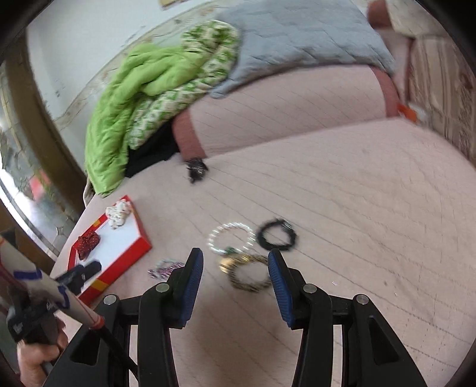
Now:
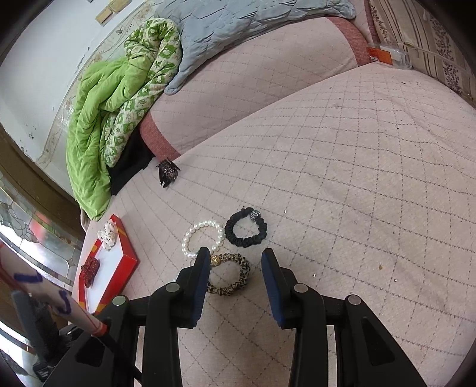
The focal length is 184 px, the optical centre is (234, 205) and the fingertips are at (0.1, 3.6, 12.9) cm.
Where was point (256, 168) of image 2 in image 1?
[289, 188]
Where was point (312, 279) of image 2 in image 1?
[331, 285]
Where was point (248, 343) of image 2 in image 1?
[270, 337]
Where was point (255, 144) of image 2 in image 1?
[289, 167]
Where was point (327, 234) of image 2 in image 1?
[346, 252]
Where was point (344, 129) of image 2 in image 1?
[368, 172]
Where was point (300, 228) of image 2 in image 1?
[325, 244]
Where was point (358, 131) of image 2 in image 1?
[379, 176]
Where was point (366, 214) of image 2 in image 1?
[378, 242]
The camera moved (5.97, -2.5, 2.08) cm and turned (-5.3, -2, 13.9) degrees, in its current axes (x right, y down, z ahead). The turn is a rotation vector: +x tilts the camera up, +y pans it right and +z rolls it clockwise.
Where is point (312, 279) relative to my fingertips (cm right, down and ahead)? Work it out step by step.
Same point in image 1: (331, 285)
Lens distortion: too large to triangulate
Estimated depth ≈ 15.4 cm
Right of the camera ≈ 7.4 cm
Down from the camera ≈ 7.0 cm
From the fingertips = (right, down, depth) − fingertips = (7.4, 7.0, 15.4) − (0.1, 3.6, 12.9) = (7.3, 3.4, 2.5) cm
Between the fingers? no
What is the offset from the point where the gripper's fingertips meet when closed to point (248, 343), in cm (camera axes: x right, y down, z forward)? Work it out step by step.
Same point in image 1: (270, 337)
Lens distortion: too large to triangulate
Estimated depth ≈ 14.4 cm
Right of the camera ≈ 1.4 cm
Down from the camera ≈ 13.6 cm
From the fingertips = (right, down, depth) − fingertips = (1.4, 13.6, 14.4) − (0.1, 3.6, 12.9) = (1.3, 10.0, 1.5) cm
Between the fingers? no
